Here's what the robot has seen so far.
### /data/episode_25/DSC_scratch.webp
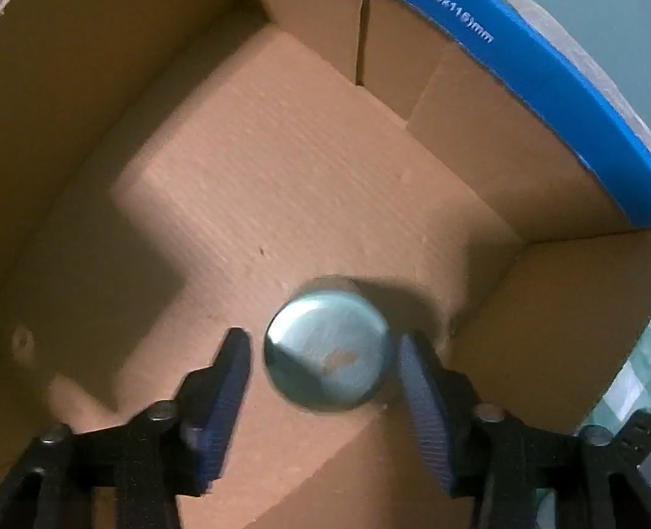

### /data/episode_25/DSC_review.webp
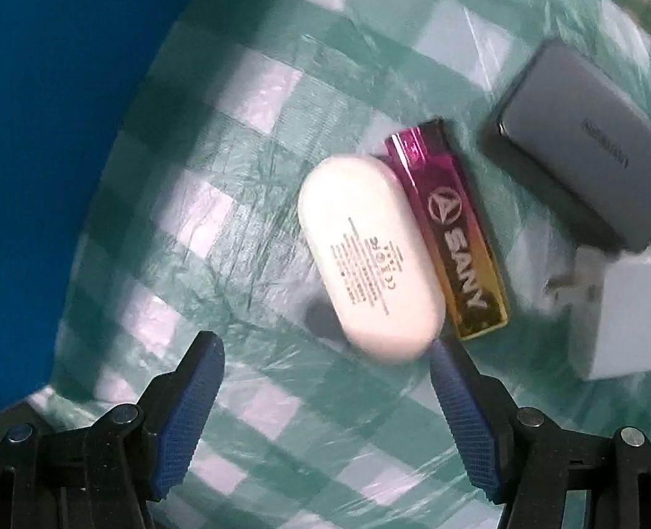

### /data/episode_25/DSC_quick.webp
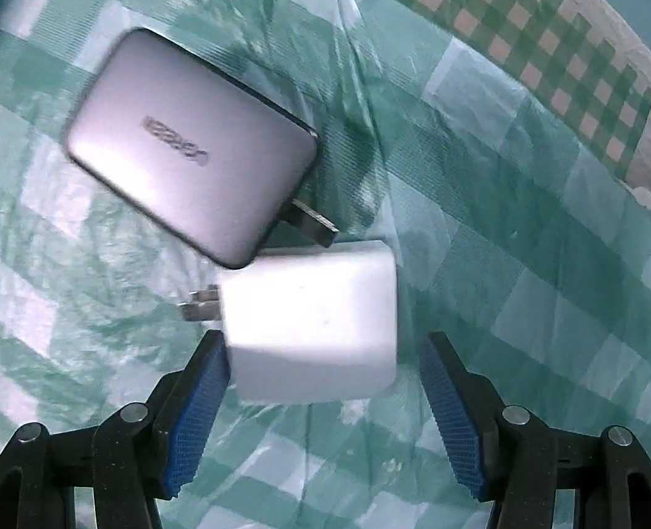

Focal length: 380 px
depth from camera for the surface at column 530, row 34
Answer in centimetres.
Somewhere near 42.2 cm.
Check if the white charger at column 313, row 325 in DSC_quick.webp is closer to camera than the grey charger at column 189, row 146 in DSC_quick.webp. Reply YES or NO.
NO
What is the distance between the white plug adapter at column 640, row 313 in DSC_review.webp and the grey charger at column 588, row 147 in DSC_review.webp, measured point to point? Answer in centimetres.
6.4 cm
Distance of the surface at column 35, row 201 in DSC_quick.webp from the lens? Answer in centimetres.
About 12.1 cm.
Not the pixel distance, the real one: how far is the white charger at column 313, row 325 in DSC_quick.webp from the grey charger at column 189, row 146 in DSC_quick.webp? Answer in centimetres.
Around 5.9 cm, point to point.
